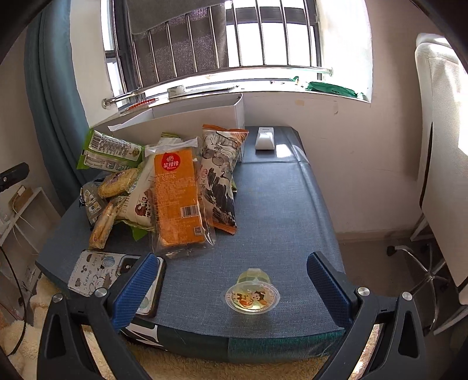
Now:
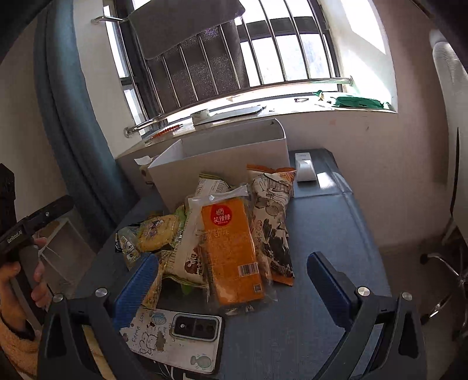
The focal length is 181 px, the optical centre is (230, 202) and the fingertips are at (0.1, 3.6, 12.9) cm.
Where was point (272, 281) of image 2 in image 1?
[213, 227]
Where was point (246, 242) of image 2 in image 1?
[190, 186]
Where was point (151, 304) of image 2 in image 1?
[100, 244]
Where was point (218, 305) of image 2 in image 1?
[161, 246]
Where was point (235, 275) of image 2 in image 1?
[177, 216]
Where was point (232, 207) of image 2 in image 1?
[181, 155]
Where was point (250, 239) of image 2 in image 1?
[194, 183]
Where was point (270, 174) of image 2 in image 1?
[221, 132]
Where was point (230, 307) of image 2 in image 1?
[172, 249]
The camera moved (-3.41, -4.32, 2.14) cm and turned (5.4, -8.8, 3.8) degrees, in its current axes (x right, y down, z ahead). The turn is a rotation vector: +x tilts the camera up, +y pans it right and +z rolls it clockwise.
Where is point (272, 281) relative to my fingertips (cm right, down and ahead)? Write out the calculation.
Same point in image 1: (213, 227)
Lens distortion: too large to triangulate
Depth ≈ 19.9 cm
Right of the camera ≈ 5.1 cm
Down from the camera ≈ 9.6 cm
From the fingertips = (right, down, depth) - fingertips = (5.1, 9.6, 19.9) - (0.1, 3.6, 12.9) = (5.0, 6.0, 7.0) cm
Between the fingers? no
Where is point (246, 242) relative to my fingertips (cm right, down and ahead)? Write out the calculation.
Same point in image 1: (190, 186)
Lens distortion: small
Corrected for the turn = (190, 186) rotated by (-5.4, 8.8, -3.8) degrees = (218, 205)
Disparity in y = 205 - 242 = -37 px
Pixels from centre = 205 - 202 = 3 px
Depth = (focal length · move down - pixels from centre · move ahead) / disparity = (181 · (-4.32) - 3 · 2.14) / (-37) = (-781.92 - 6.42) / (-37) = -788.34 / (-37) = 21.3 cm
Right of the camera = (x - centre x) · depth / focal length = (246 - 230) · 21.3 / 181 = 1.9 cm
Down from the camera = (y - centre y) · depth / focal length = (242 - 202) · 21.3 / 181 = 4.7 cm
From the fingertips = (right, down, depth) - fingertips = (1.9, 4.7, 21.3) - (0.1, 3.6, 12.9) = (1.8, 1.1, 8.4) cm
Between the fingers? no
